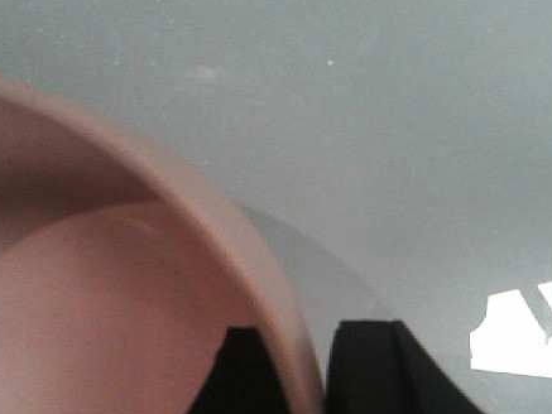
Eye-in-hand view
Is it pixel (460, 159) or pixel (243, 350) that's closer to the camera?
pixel (243, 350)
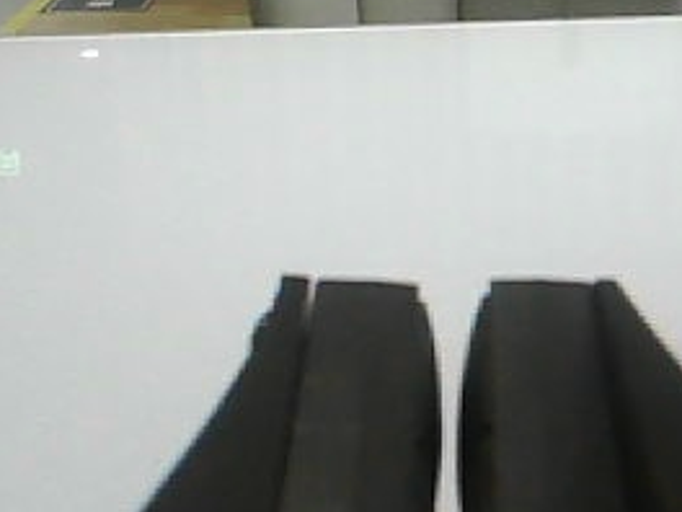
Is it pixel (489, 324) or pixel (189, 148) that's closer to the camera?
pixel (489, 324)
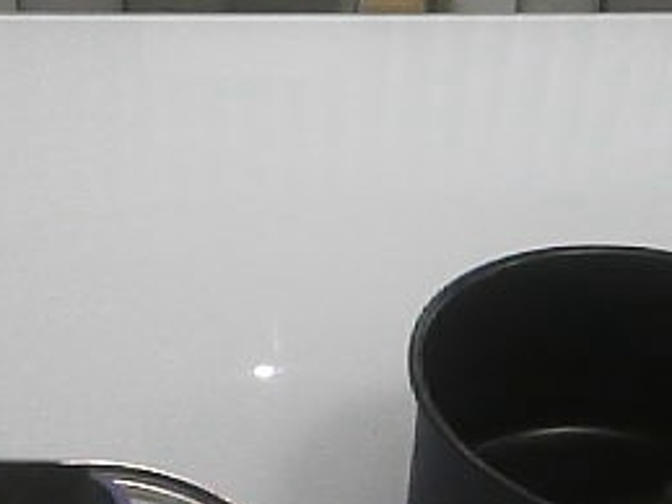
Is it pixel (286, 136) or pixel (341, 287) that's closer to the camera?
pixel (341, 287)
